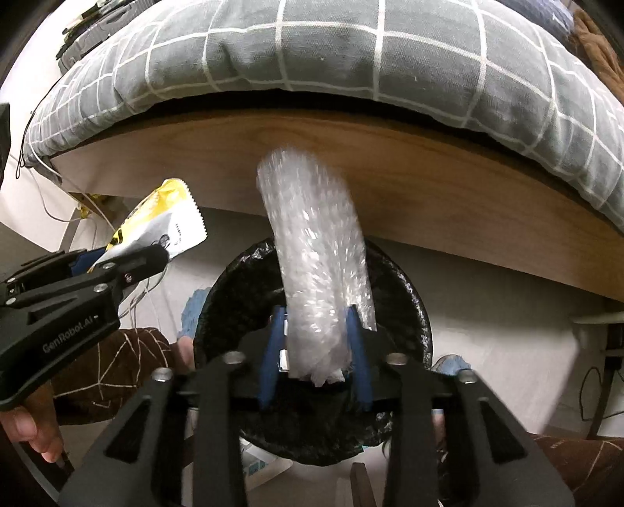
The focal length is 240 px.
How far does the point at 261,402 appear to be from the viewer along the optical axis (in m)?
0.06

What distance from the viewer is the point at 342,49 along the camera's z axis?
8.0 centimetres

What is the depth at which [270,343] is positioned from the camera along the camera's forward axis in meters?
0.09

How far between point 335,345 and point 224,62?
16.8 centimetres

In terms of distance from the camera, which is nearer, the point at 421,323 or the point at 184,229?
the point at 184,229

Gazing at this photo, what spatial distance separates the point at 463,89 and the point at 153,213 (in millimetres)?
187

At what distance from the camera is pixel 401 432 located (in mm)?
47

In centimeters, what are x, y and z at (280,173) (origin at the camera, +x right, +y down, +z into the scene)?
(-2.5, -5.3, 15.2)

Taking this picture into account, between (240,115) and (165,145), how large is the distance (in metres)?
0.11

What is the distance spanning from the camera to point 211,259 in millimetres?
563

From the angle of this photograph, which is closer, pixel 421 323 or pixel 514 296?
pixel 421 323

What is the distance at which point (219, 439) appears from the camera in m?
0.04

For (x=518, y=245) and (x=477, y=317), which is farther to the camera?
(x=477, y=317)

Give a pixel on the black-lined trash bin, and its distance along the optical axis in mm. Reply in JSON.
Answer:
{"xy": [405, 296], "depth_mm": 266}

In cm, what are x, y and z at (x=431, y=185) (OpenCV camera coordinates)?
(9.1, -5.5, 17.4)

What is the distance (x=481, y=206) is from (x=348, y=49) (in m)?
0.17

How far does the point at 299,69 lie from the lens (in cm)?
9.4

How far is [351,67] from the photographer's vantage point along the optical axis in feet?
0.29
